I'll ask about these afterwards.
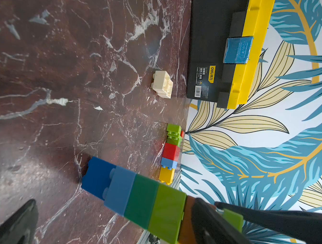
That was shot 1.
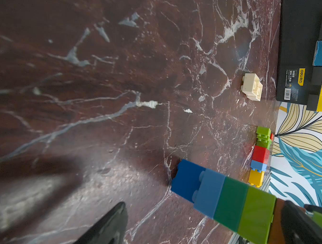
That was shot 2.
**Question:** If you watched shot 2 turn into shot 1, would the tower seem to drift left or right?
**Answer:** left

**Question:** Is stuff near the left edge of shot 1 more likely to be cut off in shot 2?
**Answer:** no

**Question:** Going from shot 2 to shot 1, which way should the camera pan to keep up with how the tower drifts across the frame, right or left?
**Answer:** left

